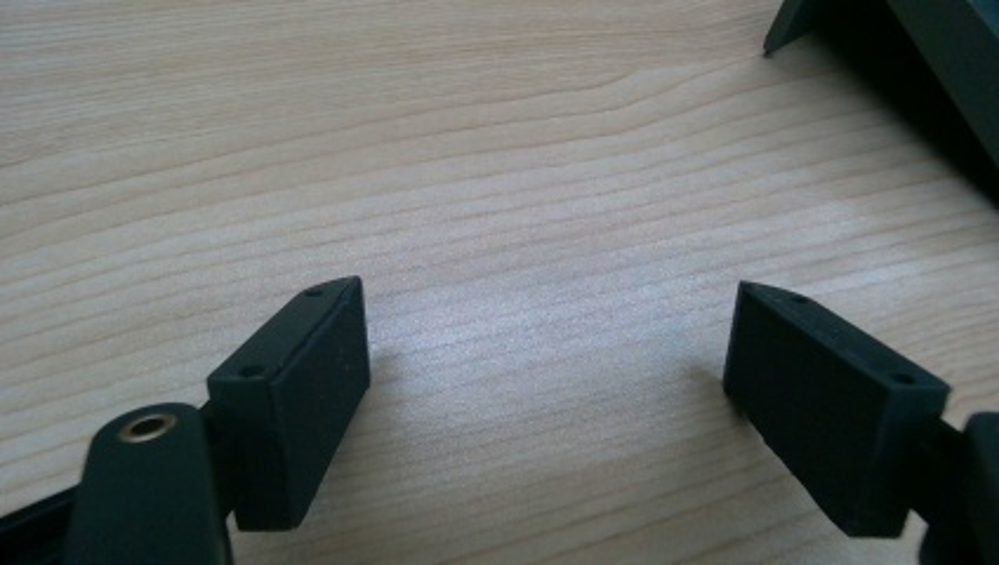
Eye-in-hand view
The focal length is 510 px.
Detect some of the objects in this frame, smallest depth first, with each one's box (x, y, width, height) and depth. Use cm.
black plastic object: [0, 278, 370, 287]; 5.4 cm
black plastic object: [723, 282, 276, 283]; 7.0 cm

